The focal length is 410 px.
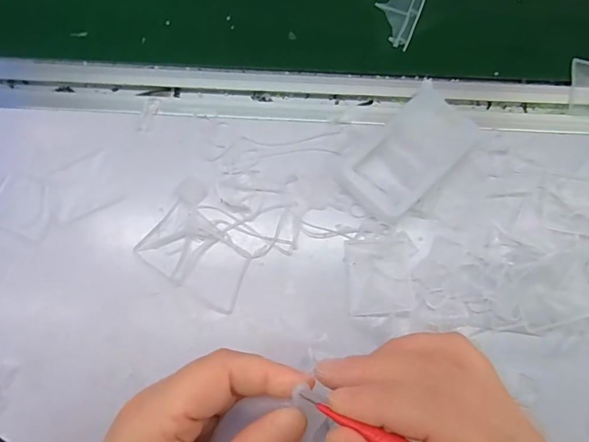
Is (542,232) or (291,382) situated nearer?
(291,382)

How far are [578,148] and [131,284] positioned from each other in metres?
0.336

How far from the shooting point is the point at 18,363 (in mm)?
283

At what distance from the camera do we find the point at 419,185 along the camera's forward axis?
274mm

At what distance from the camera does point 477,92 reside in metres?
0.322

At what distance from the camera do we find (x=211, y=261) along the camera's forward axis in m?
0.292

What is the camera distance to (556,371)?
26.4 cm

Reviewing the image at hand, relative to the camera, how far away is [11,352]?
0.933 ft

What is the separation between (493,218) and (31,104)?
1.186 feet

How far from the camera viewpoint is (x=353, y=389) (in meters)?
0.151

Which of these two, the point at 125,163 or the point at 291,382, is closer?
the point at 291,382

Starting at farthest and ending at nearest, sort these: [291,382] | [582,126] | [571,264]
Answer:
[582,126] → [571,264] → [291,382]

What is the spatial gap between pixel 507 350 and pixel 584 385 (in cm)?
5.5

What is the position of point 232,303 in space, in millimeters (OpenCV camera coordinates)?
(-42, 56, 284)

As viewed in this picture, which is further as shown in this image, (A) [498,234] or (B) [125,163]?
(B) [125,163]

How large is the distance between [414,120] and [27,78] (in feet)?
1.019

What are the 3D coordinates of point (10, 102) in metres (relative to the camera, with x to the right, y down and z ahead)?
(-0.223, -0.094, 0.336)

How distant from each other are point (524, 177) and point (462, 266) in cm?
8.3

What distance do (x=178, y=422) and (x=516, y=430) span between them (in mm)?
121

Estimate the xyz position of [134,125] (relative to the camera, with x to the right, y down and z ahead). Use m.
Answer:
(-0.120, -0.072, 0.317)

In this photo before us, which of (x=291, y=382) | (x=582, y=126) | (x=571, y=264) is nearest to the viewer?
(x=291, y=382)

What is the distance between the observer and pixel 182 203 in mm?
302

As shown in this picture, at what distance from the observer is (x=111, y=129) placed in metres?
0.317
